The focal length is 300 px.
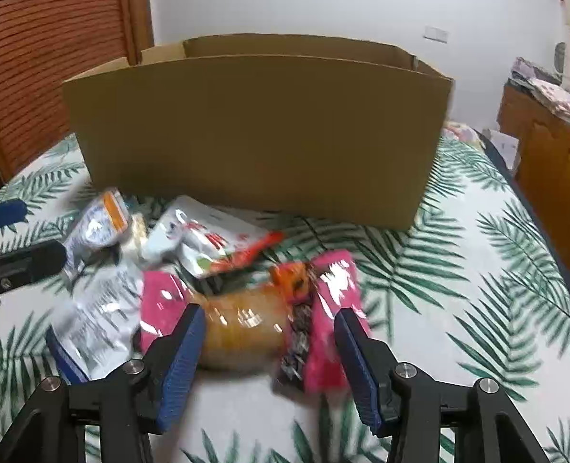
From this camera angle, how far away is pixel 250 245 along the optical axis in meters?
0.201

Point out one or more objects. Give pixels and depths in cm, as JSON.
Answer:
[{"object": "pink pack", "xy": [255, 326], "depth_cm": 12.7}]

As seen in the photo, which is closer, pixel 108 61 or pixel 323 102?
pixel 323 102

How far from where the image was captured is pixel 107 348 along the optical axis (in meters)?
0.132

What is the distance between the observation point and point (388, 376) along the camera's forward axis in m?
0.075

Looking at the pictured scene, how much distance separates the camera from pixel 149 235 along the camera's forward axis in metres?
0.192

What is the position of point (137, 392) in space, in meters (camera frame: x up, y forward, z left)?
(-0.043, 0.064, 0.039)

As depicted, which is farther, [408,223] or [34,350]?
[408,223]

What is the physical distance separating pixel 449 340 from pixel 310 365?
0.308ft

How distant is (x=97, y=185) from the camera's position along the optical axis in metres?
0.257

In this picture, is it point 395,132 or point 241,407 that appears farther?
point 395,132

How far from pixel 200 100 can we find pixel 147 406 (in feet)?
0.587

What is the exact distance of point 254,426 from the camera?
11.6 centimetres

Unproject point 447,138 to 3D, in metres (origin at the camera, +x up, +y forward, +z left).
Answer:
(0.141, 0.382, -0.247)

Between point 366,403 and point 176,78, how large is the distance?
0.202 m

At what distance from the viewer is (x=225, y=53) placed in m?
0.357

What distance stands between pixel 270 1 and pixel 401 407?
2.095m

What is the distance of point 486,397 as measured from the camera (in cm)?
5.7
